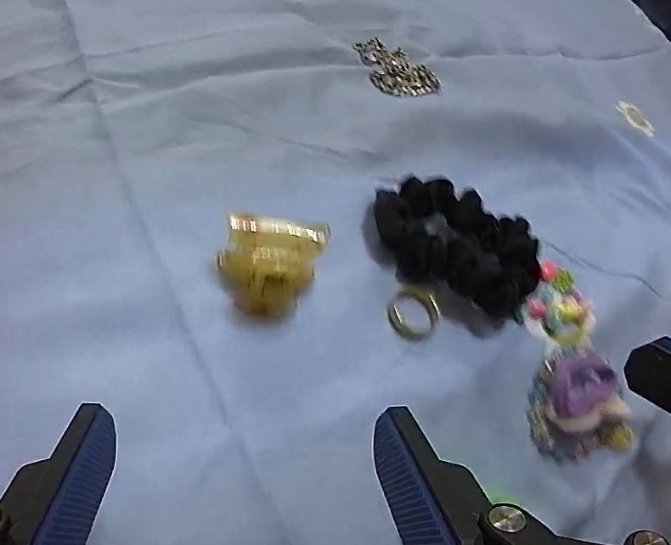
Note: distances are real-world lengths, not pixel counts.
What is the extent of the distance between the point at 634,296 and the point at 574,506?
0.14 metres

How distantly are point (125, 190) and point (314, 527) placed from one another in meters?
0.16

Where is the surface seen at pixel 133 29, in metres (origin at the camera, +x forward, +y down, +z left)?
(0.266, -0.144, 0.112)

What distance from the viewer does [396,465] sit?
10.4cm

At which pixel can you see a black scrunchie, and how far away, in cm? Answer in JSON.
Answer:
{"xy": [456, 242], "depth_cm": 24.0}

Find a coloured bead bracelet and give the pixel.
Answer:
(558, 306)

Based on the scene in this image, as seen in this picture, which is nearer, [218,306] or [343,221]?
[218,306]

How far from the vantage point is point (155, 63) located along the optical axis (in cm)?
25.9

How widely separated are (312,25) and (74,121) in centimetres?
17.9

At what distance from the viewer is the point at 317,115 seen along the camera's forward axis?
28.1 cm

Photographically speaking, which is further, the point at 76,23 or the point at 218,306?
the point at 76,23

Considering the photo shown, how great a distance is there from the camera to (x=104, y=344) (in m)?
0.18

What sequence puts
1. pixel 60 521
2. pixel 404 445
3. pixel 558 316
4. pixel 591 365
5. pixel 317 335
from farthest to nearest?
pixel 558 316 > pixel 591 365 > pixel 317 335 > pixel 404 445 > pixel 60 521

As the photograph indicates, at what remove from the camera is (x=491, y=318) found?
24.7 cm

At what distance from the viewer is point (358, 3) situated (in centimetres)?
36.4

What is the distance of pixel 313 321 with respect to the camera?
0.21m

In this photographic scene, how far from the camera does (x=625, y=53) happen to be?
53.5cm

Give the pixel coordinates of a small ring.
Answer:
(411, 314)

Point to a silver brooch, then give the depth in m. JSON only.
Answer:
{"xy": [397, 68], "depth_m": 0.336}

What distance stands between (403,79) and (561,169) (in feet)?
0.41

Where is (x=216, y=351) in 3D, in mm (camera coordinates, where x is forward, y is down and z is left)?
(191, 29, 44)
